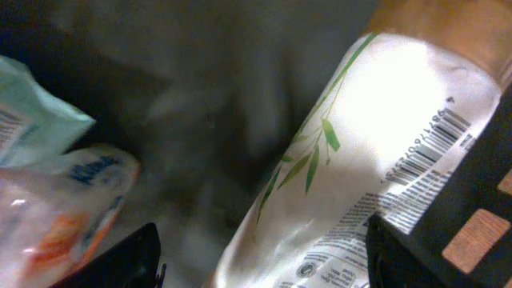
1. Viewing this photo the right way up, on which side of the pale green packet near x=43, y=124 does the bronze-coloured cap near x=465, y=25 appear: left or right? Return JSON.
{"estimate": "right"}
2. Printed on a clear overhead transparency and flipped over, which side of the bronze-coloured cap near x=465, y=25 would the pale green packet near x=43, y=124 show up on, left or right? Return JSON.
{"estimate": "right"}
